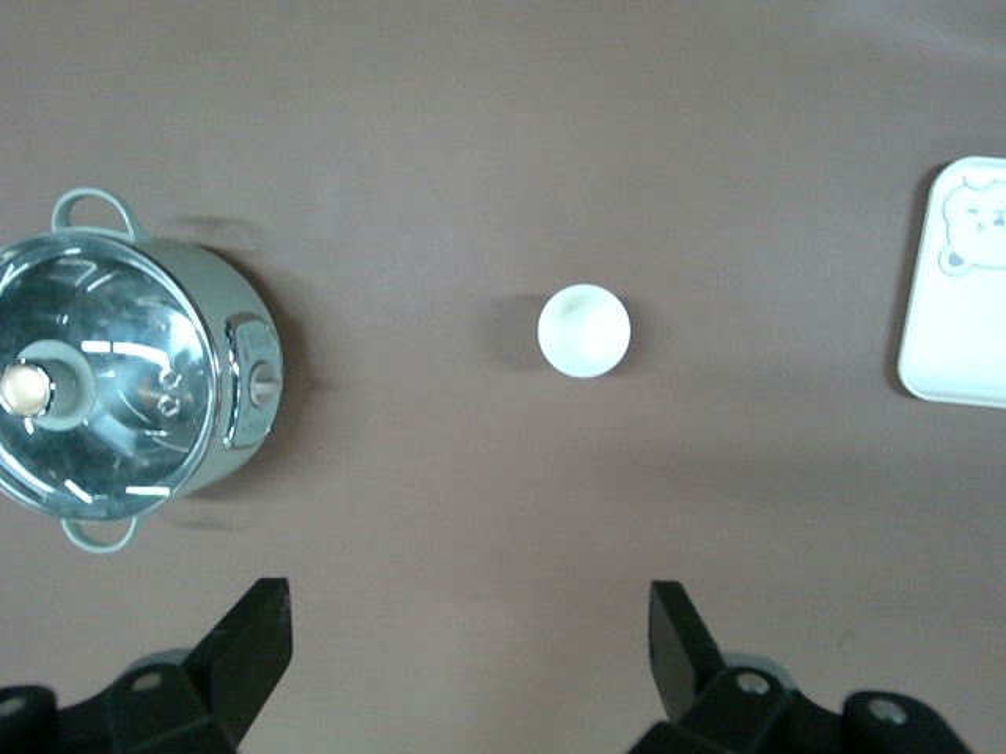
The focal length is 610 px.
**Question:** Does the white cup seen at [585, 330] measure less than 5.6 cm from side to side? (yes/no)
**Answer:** No.

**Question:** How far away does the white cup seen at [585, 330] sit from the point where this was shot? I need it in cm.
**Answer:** 53.2 cm.

